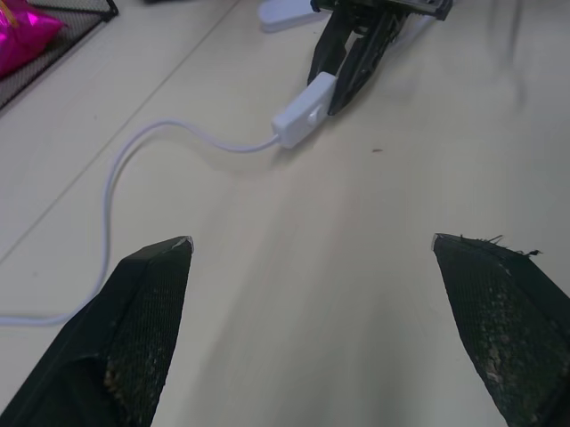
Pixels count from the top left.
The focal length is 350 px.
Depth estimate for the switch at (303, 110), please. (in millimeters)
Its depth is about 252 mm.
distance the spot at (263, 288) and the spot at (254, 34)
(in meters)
Best guess: 0.312 m.
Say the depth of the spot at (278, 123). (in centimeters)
25.1 cm or so.
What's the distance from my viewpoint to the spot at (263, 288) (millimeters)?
About 216 mm from the camera.
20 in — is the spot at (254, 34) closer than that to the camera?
yes
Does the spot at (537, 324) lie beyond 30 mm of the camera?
yes
